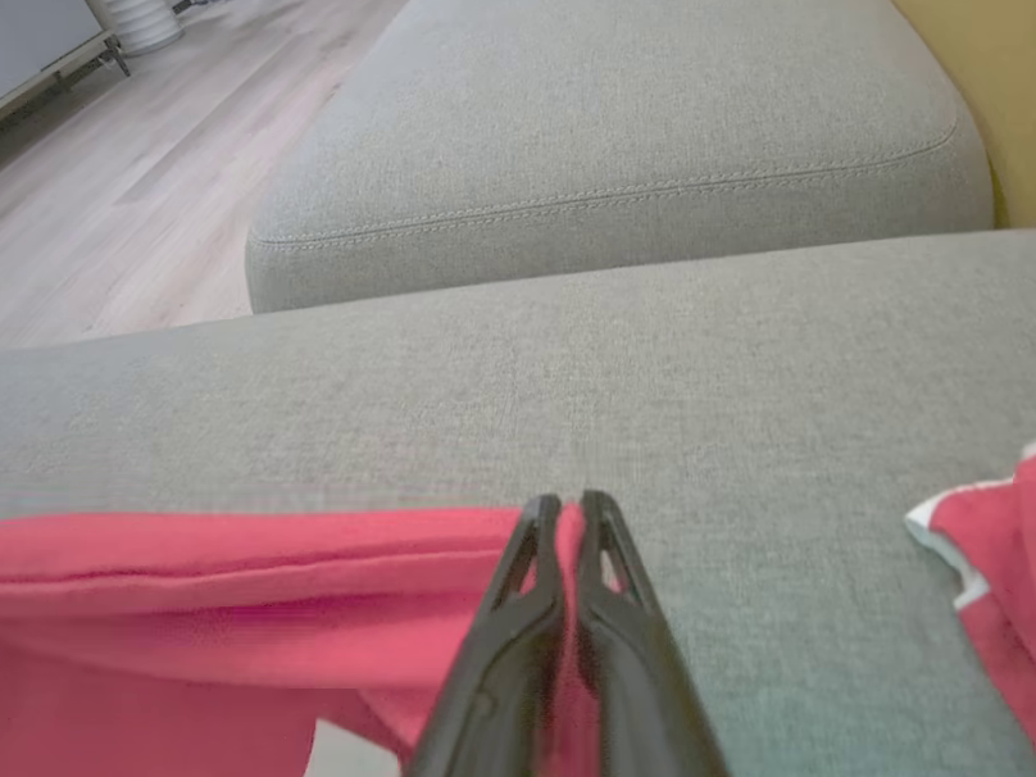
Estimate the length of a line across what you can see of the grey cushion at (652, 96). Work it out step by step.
True size ≈ 48.5 cm
Opposite edges: (304, 137), (936, 64)
Apparent size = √((936 − 304)² + (137 − 64)²) = 636 px
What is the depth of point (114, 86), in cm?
234.0
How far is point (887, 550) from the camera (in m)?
0.165
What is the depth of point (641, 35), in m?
0.498
